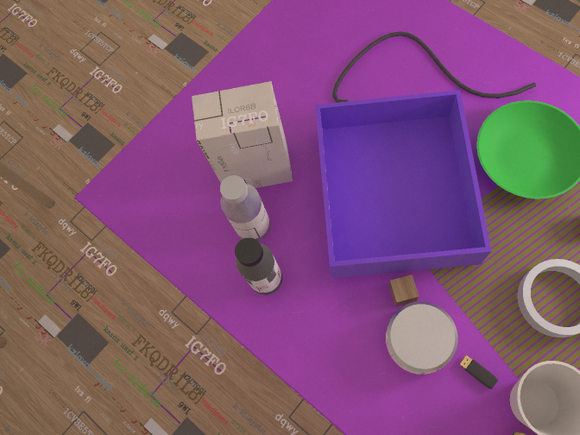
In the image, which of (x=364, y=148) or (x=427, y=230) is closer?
(x=427, y=230)

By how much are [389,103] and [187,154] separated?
299 mm

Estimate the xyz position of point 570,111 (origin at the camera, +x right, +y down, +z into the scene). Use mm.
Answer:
(401, -151, 776)

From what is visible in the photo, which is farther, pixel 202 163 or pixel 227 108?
pixel 202 163

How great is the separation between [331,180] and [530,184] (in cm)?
27.0

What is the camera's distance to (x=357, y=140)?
2.601ft

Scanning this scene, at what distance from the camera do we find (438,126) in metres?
0.787

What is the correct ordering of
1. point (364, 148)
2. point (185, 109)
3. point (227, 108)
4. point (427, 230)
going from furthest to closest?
point (185, 109)
point (364, 148)
point (427, 230)
point (227, 108)

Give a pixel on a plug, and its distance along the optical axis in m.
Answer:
[479, 372], 0.664 m

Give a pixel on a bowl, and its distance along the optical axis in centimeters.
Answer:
(532, 149), 75.8 centimeters

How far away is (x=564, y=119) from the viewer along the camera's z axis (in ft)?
2.447

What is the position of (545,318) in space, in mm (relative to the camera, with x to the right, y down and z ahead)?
(322, 128, 685)

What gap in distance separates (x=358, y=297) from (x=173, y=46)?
4.065ft

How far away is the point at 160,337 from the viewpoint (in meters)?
1.403

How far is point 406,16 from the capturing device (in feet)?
2.819

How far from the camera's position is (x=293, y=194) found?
0.779 meters

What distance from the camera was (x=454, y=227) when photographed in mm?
734

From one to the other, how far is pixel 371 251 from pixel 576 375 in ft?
0.918

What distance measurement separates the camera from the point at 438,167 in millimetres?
765
